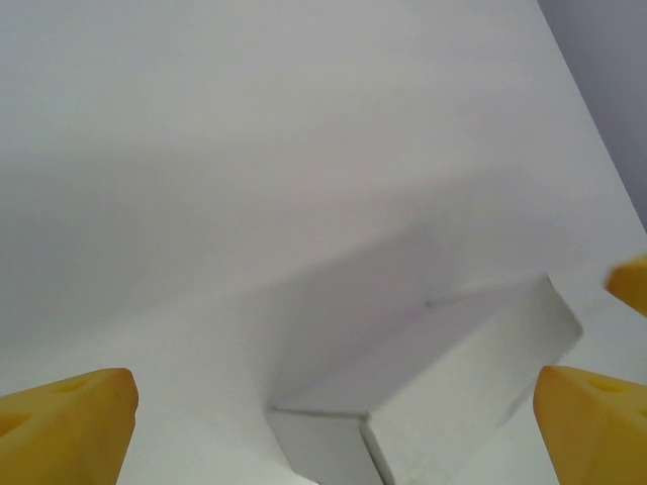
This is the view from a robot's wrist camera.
Less than 0.5 metres between the lens and point (379, 289)?
Yes

Less than 0.1 metres between the lens and the paper box at (435, 394)?
No

Less than 0.03 metres between the lens and point (72, 418)?
No

Less than 0.68 metres between the lens and point (399, 203)?
Yes

